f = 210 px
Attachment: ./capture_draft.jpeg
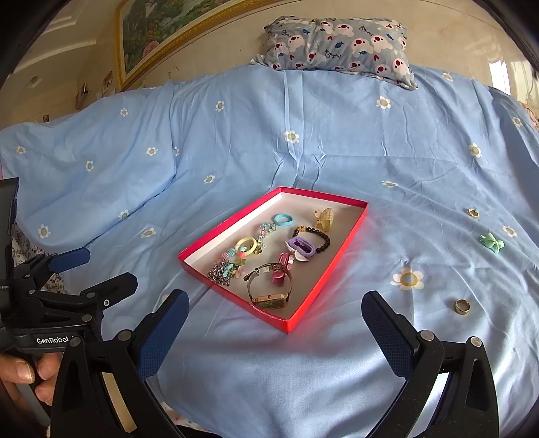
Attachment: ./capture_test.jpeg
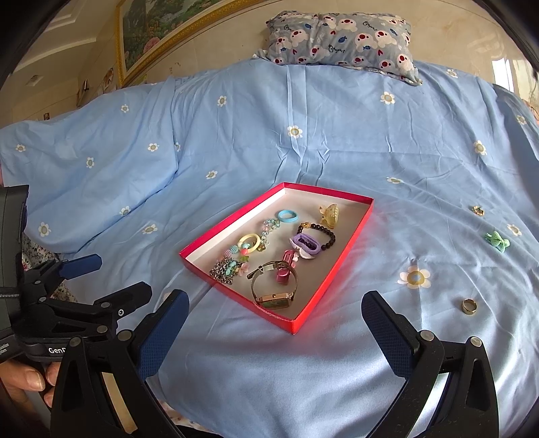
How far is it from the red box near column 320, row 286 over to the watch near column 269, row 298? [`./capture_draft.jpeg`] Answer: About 62 millimetres
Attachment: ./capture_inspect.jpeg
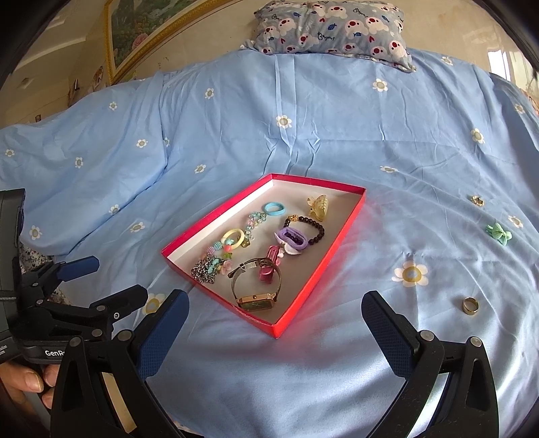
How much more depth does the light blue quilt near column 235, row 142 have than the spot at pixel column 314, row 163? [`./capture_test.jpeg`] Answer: About 100 millimetres
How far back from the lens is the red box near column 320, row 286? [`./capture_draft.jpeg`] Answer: About 234 millimetres
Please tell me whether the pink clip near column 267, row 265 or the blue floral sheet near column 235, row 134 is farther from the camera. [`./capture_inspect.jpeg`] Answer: The blue floral sheet
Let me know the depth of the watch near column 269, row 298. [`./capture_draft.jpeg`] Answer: About 219 millimetres
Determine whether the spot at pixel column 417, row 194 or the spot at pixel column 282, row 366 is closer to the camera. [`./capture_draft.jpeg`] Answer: The spot at pixel column 282, row 366
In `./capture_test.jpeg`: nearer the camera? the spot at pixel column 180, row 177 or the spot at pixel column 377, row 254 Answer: The spot at pixel column 377, row 254
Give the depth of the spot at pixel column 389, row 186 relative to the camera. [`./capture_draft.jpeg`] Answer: About 438 millimetres
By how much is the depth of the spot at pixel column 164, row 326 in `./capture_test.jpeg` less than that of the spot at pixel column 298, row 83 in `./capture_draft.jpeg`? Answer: 489 millimetres
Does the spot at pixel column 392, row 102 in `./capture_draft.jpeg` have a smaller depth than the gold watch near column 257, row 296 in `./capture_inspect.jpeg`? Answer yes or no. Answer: No
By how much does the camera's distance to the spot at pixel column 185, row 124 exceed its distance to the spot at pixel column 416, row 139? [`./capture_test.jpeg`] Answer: About 316 millimetres
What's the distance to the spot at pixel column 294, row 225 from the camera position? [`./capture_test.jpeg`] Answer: About 364 millimetres
